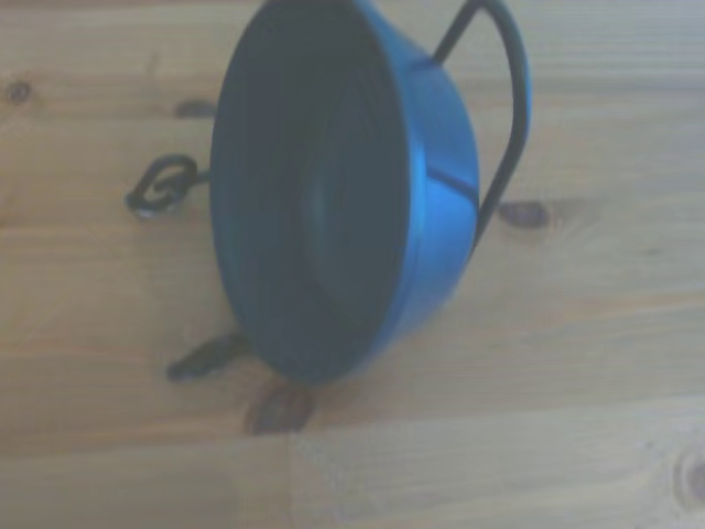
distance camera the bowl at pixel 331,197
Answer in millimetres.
291 millimetres
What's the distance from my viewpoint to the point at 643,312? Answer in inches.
12.2 inches
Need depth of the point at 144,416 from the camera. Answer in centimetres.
27.9 centimetres
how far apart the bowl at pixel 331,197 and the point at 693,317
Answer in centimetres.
17.5 centimetres
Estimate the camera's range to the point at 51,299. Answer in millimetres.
287 millimetres
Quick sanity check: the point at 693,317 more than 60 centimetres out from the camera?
no
